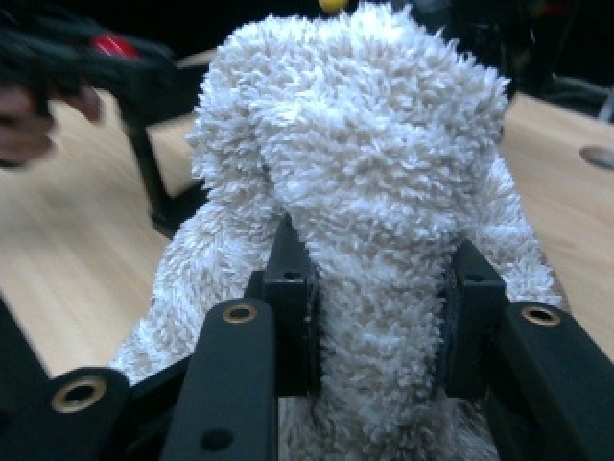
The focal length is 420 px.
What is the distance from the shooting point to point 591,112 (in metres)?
1.666

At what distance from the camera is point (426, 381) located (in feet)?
0.275

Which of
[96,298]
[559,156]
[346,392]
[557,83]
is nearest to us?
[346,392]

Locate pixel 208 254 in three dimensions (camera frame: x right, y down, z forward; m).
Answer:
(-0.029, 0.007, 0.123)

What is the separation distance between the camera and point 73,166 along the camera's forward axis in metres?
0.438

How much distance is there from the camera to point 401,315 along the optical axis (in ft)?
0.269

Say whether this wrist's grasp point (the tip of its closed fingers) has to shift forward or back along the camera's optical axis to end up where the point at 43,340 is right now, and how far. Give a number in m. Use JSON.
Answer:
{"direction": "forward", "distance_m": 0.175}

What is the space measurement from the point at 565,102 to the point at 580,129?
1.523 m

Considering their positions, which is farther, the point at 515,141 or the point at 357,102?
the point at 515,141

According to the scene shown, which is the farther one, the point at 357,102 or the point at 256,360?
the point at 357,102

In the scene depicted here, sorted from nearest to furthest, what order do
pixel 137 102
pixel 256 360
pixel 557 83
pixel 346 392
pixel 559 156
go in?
pixel 256 360 → pixel 346 392 → pixel 137 102 → pixel 559 156 → pixel 557 83

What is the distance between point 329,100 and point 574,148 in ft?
1.558

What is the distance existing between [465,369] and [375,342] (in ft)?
0.059

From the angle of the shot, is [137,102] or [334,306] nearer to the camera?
[334,306]

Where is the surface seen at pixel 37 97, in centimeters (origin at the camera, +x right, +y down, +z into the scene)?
(-17.0, -8.4, 26.8)

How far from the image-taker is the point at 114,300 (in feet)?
1.020

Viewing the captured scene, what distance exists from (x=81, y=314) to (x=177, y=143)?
0.751ft

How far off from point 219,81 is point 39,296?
282mm

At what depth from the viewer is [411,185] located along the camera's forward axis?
0.271 feet

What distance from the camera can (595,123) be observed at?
19.51 inches

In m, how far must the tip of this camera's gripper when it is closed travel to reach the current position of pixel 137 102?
0.214

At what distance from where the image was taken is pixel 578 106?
1698mm

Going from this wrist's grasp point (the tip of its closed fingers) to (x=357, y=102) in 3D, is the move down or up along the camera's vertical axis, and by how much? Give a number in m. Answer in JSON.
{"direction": "up", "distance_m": 0.033}

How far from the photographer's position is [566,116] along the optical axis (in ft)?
1.679

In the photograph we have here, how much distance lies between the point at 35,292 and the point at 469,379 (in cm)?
33.3

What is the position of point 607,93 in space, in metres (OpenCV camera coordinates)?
(1.297, -0.592, 1.734)

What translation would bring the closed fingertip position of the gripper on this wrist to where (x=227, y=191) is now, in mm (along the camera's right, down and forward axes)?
(-36, -18, 8)
